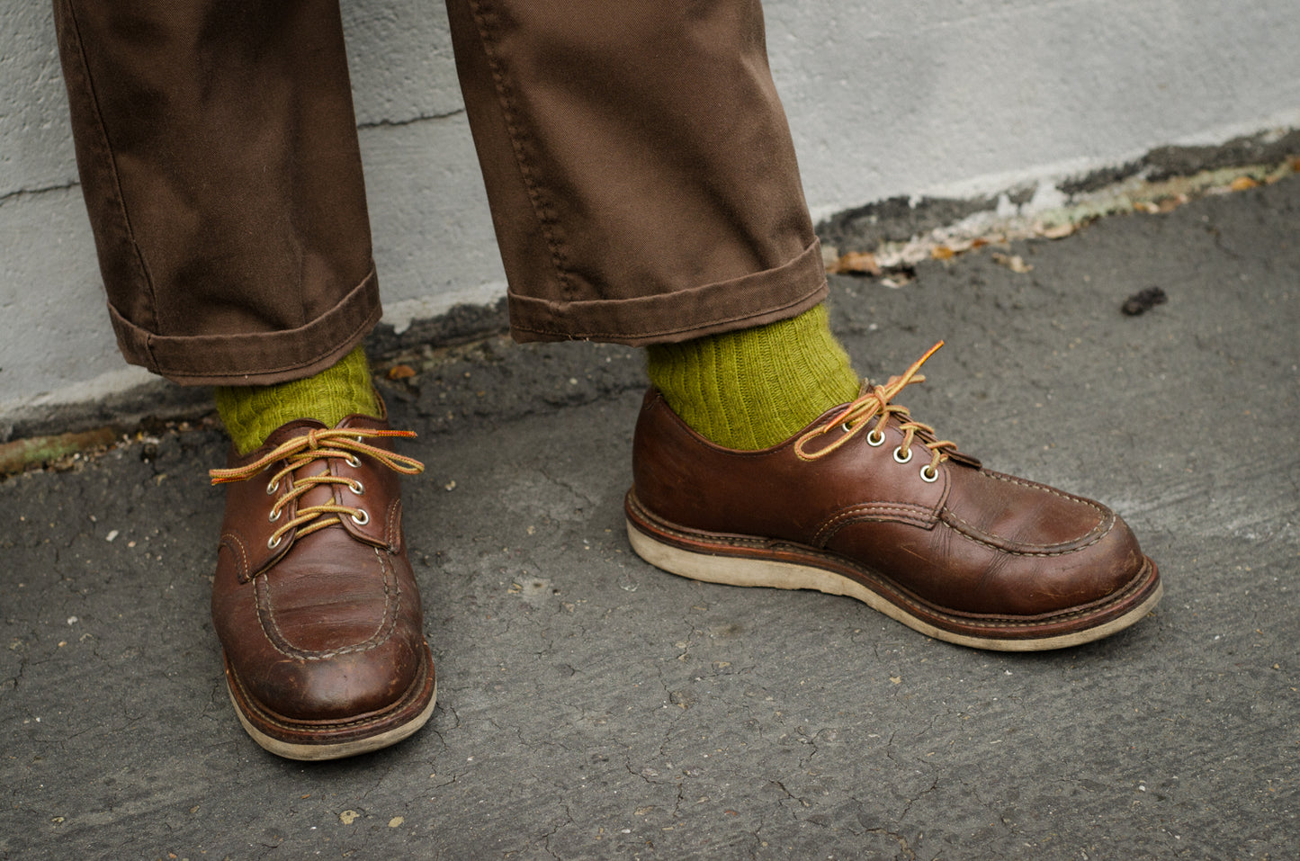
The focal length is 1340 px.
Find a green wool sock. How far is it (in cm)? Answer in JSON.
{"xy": [754, 380], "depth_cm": 73.2}
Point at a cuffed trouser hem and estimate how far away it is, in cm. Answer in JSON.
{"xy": [677, 307], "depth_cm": 70.5}
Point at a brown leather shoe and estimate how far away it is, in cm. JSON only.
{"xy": [887, 528], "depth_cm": 73.2}
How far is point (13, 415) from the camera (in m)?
0.92
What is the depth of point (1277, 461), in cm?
87.3
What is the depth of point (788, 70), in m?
1.03
